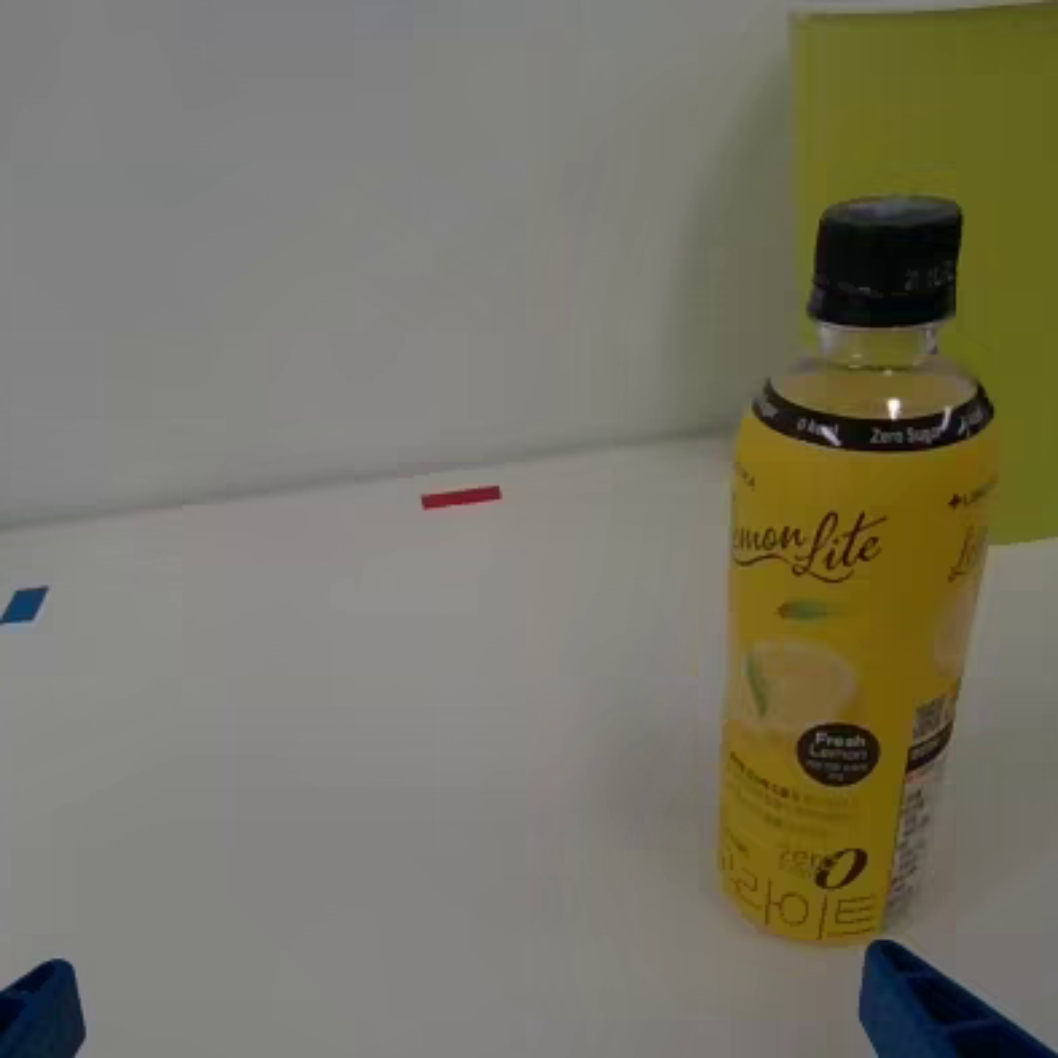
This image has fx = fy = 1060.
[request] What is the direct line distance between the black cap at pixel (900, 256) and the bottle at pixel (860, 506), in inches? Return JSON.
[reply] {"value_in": 2.1}
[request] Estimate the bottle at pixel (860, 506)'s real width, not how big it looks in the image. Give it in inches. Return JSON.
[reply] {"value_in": 2.3}
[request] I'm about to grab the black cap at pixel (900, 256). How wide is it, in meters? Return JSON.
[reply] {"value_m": 0.029}
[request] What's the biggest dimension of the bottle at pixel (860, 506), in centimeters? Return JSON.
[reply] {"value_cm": 20.5}
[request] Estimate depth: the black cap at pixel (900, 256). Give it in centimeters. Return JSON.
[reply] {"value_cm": 22.1}
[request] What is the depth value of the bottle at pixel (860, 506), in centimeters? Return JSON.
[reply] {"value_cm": 23.8}
